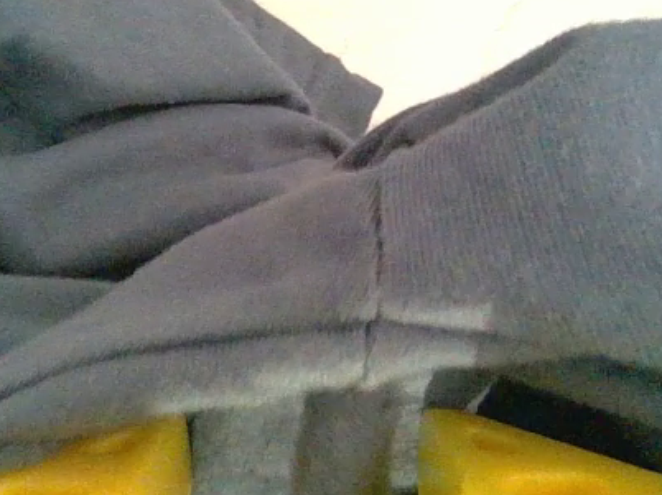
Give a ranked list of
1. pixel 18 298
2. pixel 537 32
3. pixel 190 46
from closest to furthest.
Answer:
pixel 18 298, pixel 190 46, pixel 537 32

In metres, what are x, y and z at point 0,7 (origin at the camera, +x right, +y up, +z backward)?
(-0.090, 0.066, -0.167)

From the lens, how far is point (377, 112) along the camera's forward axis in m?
0.305

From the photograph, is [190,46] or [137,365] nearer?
[137,365]

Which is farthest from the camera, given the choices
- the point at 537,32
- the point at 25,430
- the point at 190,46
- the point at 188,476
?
the point at 537,32

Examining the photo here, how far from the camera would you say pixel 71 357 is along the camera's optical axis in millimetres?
70

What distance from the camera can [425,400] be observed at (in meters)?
0.085

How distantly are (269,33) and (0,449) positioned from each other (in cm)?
21.1

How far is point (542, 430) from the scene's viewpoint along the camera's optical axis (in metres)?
0.089

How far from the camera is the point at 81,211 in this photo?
0.588 ft

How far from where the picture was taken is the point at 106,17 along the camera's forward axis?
0.183 m

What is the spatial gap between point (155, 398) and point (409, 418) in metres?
0.034

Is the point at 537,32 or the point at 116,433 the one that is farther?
the point at 537,32

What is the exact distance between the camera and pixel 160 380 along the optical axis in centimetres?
7.0

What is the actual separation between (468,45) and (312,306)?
312 millimetres

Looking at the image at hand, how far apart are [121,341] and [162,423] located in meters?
0.018

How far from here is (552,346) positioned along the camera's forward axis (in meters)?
0.067

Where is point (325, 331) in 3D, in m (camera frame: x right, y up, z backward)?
(-0.001, -0.009, -0.070)

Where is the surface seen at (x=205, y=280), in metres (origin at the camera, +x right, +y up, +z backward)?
(-0.015, -0.004, -0.078)

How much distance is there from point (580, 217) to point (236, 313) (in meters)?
0.038

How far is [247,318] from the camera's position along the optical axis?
0.071m

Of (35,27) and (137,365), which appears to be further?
(35,27)

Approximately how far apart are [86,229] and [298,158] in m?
0.074
